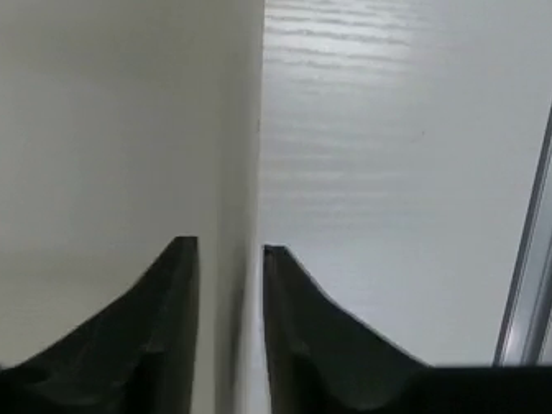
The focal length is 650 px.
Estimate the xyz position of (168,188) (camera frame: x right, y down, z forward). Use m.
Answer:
(-0.038, -0.007, 0.227)

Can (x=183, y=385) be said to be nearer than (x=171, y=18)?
Yes

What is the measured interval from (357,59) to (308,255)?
75mm

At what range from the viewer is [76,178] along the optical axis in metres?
0.22

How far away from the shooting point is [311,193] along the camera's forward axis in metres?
0.24

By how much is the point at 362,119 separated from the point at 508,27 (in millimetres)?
60

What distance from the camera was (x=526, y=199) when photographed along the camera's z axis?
0.25m

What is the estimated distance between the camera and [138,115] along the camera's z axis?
0.22m

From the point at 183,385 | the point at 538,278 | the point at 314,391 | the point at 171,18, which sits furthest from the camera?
the point at 538,278

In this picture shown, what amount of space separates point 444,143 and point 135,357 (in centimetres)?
18.1

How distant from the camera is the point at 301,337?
0.09m

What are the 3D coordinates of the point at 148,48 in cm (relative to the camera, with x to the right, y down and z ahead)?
(-4.2, -5.2, 20.8)

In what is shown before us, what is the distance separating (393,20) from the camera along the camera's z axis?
21.9 centimetres

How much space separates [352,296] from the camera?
25.8 cm

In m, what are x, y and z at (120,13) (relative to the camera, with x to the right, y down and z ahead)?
(-0.050, -0.062, 0.202)

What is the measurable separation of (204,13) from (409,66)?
0.07m

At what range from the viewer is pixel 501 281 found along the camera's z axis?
265 mm

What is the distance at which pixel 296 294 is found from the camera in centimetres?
10.8

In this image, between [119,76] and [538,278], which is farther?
[538,278]

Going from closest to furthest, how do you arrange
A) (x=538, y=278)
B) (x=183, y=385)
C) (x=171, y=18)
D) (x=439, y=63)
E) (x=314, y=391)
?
(x=314, y=391)
(x=183, y=385)
(x=171, y=18)
(x=439, y=63)
(x=538, y=278)

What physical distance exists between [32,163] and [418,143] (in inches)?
5.39

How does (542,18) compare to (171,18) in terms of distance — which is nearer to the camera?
(171,18)

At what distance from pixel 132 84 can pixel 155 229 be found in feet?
0.17
